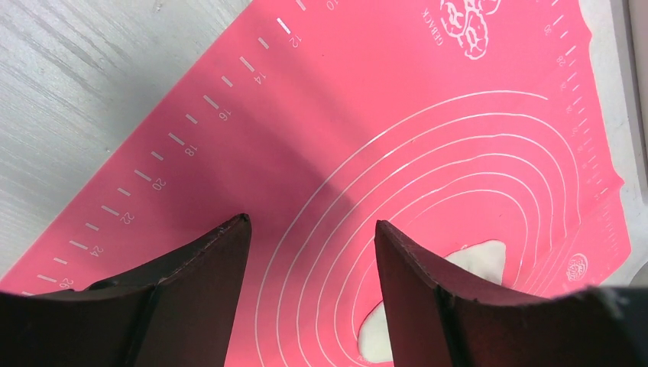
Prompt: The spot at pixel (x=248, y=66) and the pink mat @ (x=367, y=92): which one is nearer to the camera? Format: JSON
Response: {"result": "spot at pixel (x=248, y=66)"}

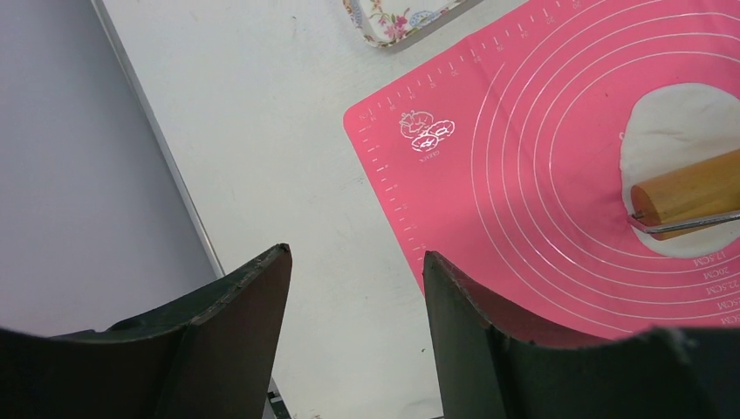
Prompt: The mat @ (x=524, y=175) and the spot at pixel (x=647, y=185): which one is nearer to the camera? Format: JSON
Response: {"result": "spot at pixel (x=647, y=185)"}

